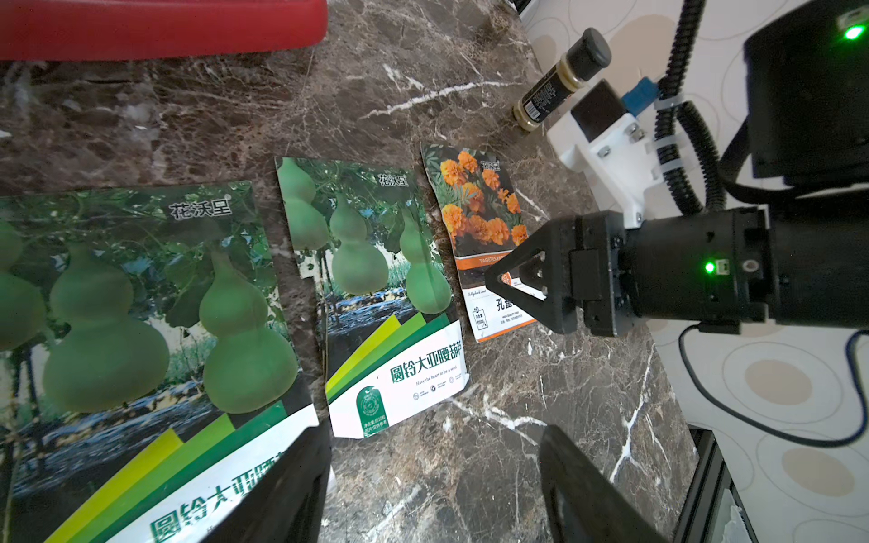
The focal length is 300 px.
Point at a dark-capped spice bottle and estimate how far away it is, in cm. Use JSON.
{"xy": [560, 80], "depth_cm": 33.3}
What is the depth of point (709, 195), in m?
0.182
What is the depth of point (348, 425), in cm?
17.8
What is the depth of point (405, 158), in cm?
26.9
